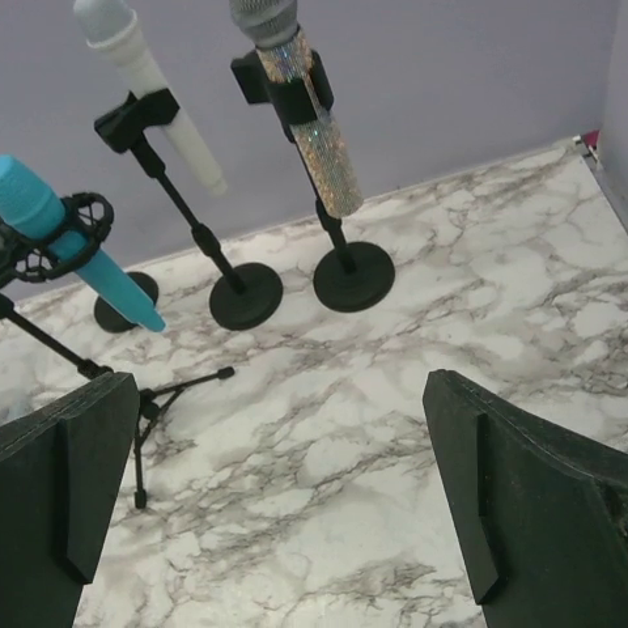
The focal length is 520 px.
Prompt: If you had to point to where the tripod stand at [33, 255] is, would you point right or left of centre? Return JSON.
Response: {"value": "left"}

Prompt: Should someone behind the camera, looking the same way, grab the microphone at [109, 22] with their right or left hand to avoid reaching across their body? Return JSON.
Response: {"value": "left"}

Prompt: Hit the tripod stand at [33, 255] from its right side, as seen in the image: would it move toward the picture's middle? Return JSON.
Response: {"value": "no"}

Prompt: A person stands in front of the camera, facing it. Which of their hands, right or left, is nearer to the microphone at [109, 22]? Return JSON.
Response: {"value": "right"}

